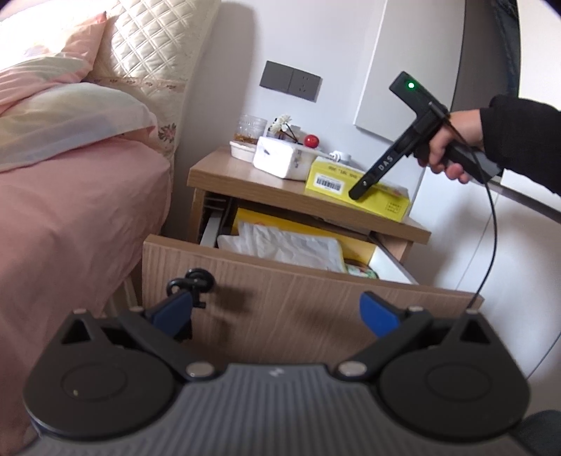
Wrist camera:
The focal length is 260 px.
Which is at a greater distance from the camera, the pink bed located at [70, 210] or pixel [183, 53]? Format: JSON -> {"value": "pixel [183, 53]"}
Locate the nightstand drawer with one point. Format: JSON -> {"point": [316, 291]}
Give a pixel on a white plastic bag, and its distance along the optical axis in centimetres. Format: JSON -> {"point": [288, 246], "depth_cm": 39.3}
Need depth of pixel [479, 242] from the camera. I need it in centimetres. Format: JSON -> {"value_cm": 55.3}
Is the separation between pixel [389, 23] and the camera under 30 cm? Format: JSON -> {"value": false}
